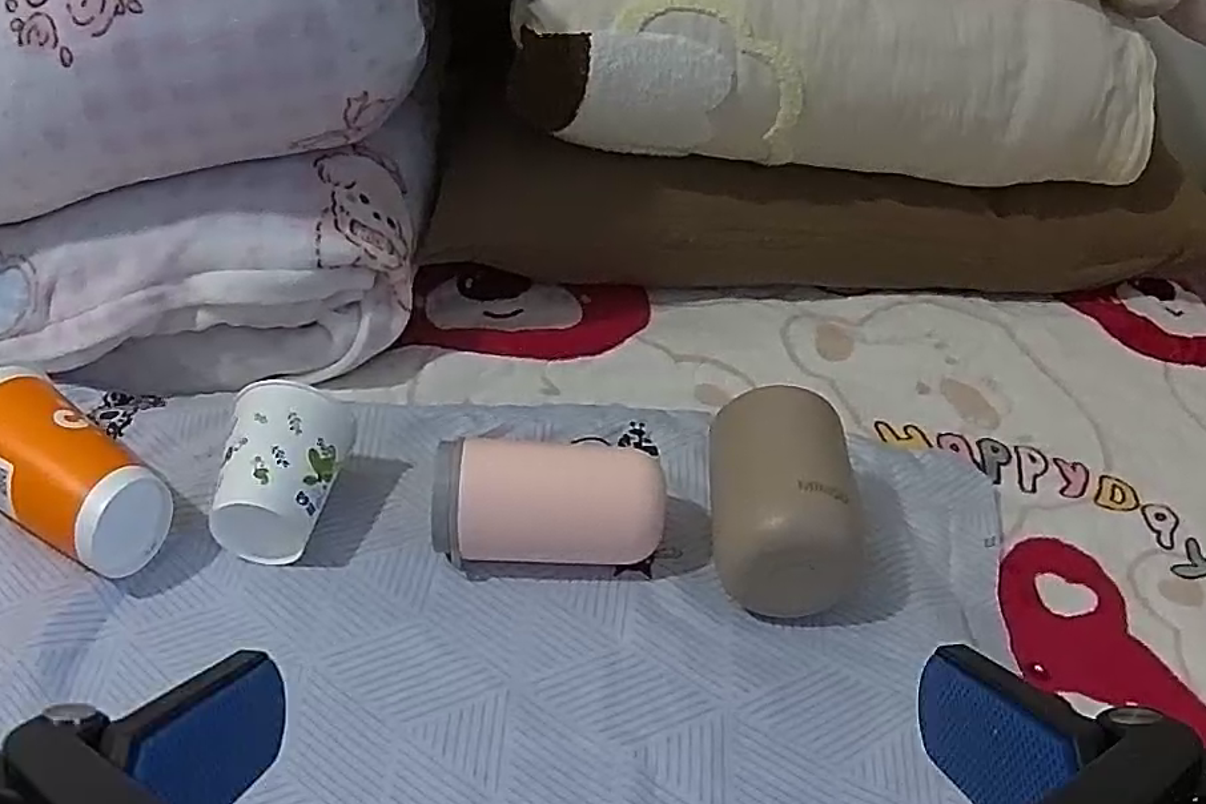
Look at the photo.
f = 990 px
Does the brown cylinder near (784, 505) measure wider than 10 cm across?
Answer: no
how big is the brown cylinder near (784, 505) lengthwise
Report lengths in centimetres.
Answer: 12.1 cm
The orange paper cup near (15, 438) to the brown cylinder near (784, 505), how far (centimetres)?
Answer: 40.0 cm
